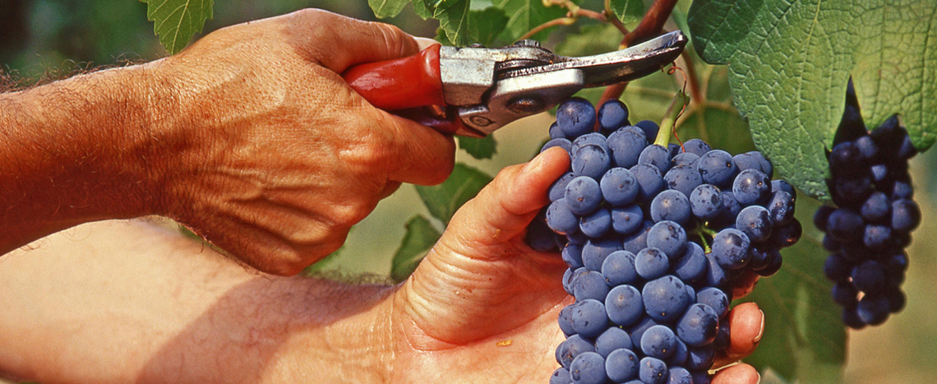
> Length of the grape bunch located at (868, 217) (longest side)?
0.120 metres.
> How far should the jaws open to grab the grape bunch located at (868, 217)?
0.053 metres.
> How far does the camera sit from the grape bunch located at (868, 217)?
0.451 metres.
